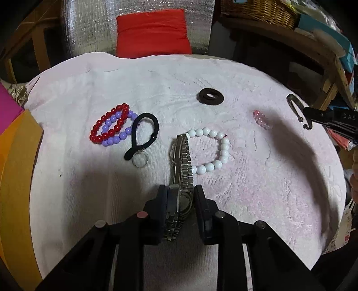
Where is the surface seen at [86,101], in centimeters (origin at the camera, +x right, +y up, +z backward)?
(-18.8, 10.7, -22.2)

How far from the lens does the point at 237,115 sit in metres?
0.20

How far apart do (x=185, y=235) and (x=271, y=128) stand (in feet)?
0.70

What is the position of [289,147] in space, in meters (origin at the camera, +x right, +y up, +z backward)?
(0.183, 0.011, -0.174)

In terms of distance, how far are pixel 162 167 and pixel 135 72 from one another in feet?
0.99

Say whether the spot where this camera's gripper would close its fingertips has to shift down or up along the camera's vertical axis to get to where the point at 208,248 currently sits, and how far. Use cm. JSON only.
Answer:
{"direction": "down", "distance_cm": 4.8}

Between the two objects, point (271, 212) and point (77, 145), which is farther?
point (77, 145)

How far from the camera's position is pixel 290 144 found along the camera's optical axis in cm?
17.9

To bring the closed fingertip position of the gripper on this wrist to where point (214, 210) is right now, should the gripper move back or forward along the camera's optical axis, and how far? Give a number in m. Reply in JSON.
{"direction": "back", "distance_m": 0.048}

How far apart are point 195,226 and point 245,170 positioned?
0.276 ft

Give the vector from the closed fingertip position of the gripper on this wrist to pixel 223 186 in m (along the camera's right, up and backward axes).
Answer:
(0.045, 0.002, -0.002)

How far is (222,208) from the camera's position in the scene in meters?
0.12

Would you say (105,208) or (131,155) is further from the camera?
(131,155)

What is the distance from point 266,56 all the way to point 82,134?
41.44 inches

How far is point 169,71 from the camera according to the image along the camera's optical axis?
30.2 centimetres

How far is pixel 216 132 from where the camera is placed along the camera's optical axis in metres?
0.17

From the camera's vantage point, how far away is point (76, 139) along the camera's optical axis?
0.16 metres

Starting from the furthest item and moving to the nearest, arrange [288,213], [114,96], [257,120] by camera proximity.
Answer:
[114,96]
[257,120]
[288,213]

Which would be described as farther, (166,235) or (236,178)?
(236,178)

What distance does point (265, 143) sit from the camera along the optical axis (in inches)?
6.80

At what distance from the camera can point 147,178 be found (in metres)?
0.14

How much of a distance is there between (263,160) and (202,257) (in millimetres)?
135

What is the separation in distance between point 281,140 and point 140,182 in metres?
0.22

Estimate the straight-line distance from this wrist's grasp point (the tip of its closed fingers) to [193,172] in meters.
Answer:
0.02

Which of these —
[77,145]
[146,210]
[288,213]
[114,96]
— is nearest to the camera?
[146,210]

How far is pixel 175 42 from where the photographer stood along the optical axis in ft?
1.80

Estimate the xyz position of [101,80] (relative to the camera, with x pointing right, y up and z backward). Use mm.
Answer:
(-208, 198, -289)
